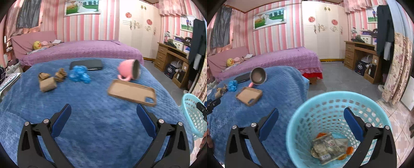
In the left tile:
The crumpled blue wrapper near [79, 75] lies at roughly 26.0 cm from the camera.
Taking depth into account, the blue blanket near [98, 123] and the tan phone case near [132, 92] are 13.6 cm apart.
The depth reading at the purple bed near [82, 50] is 93.2 cm.
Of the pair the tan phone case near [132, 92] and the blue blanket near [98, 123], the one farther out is the tan phone case.
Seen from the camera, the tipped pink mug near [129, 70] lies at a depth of 26.3 cm.
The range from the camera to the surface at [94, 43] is 130.4 cm.
